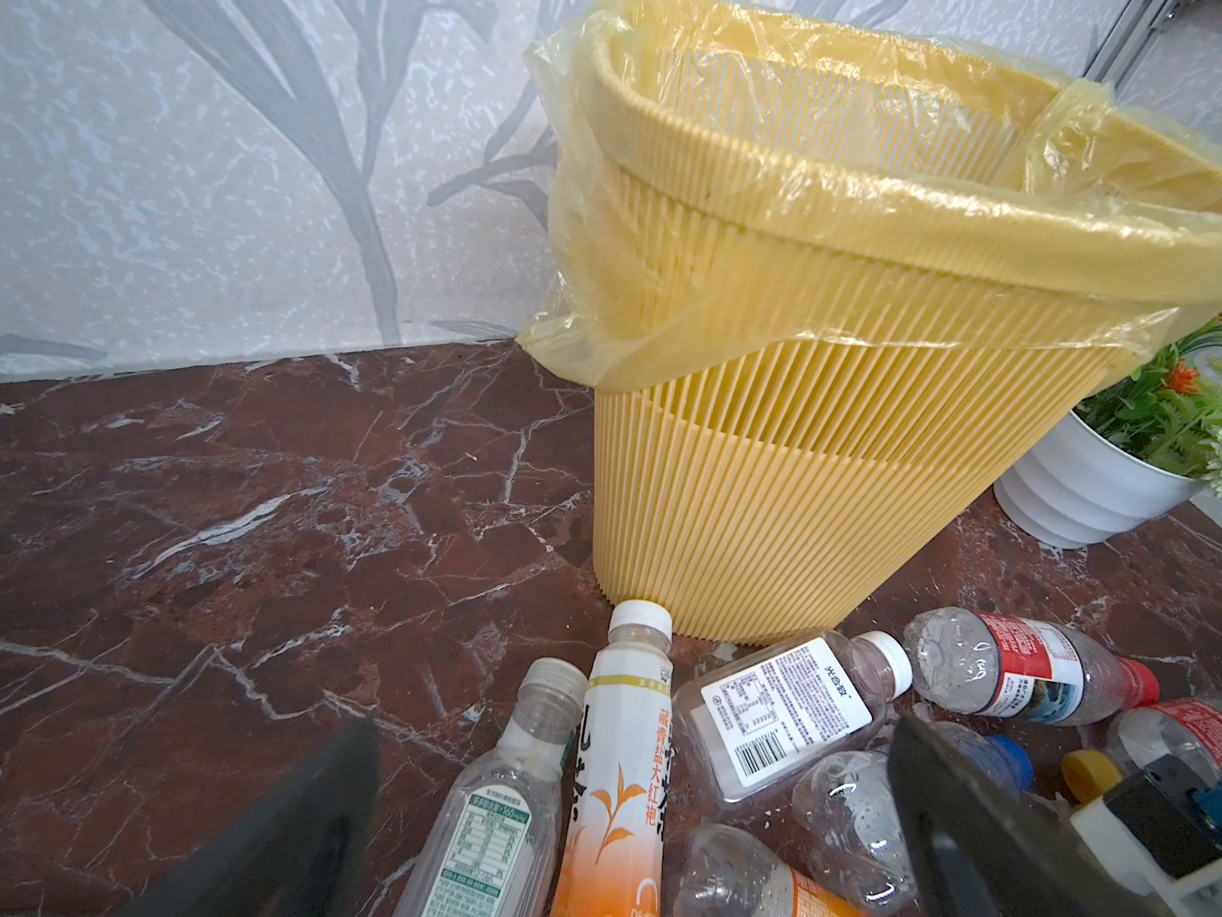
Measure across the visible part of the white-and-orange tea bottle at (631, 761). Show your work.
Physical size ≈ 4.8 cm
Endpoints: (579, 757), (670, 764)
Size in the image = √((670 - 579)² + (764 - 757)²) = 91 px
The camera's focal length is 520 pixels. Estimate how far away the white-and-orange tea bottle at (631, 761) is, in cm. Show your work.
Depth = focal length · physical size / size in the image = 520 · 4.8 / 91 = 27.4 cm
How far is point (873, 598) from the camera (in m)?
0.411
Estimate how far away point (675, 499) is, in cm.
25.7
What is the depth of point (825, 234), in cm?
14.5
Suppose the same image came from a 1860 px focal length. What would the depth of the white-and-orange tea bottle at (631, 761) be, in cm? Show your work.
Depth = focal length · physical size / size in the image = 1860 · 4.8 / 91 = 98.1 cm
